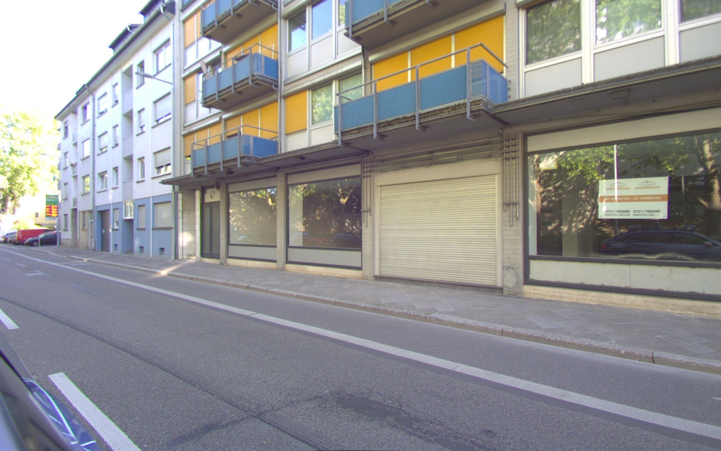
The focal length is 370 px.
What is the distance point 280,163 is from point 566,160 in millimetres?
8182

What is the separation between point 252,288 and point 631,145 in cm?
916

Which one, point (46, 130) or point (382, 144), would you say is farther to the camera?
point (46, 130)

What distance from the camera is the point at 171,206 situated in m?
19.2

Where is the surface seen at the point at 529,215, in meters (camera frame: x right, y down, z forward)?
(3.61, -0.17, 7.74)

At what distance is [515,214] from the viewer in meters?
7.84

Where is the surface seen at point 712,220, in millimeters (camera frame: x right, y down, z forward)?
(15294, -147, 16045)

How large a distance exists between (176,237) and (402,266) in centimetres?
1351

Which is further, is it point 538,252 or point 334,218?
point 334,218

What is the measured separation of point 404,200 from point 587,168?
21.7 ft

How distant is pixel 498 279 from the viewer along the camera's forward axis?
822 centimetres

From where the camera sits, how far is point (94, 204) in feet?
94.6

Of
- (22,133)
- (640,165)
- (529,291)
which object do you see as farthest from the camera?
(22,133)

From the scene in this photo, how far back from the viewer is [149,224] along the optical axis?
69.9ft

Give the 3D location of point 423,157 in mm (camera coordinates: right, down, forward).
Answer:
(1712, -1617, 9307)

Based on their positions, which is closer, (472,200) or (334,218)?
(472,200)

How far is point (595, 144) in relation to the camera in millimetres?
7015

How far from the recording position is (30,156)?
7231 cm

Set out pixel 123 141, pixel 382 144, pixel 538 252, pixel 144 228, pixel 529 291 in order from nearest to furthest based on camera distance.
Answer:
pixel 529 291 → pixel 538 252 → pixel 382 144 → pixel 144 228 → pixel 123 141

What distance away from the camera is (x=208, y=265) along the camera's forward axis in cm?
1629

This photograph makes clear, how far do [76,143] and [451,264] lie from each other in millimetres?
37669

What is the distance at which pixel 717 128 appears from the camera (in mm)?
5863

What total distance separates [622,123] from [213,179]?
46.8ft
